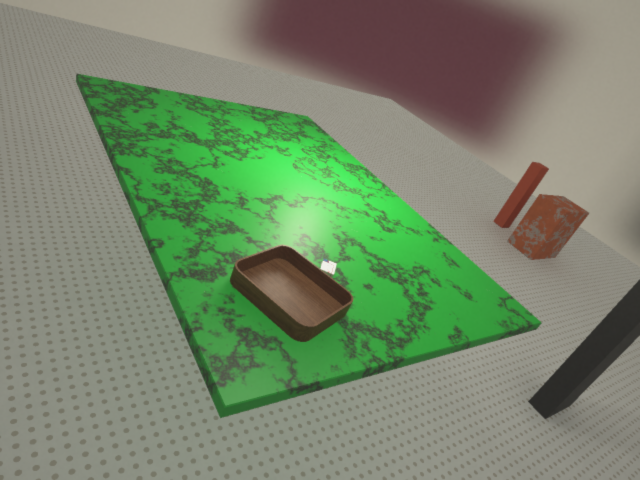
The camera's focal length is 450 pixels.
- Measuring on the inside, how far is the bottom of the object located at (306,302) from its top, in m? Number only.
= 0.038
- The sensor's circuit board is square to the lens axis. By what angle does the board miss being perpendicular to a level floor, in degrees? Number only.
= 29
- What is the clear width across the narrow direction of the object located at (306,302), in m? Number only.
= 0.176
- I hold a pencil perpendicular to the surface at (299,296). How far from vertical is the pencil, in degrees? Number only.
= 0
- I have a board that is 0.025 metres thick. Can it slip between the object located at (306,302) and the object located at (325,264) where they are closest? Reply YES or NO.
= YES
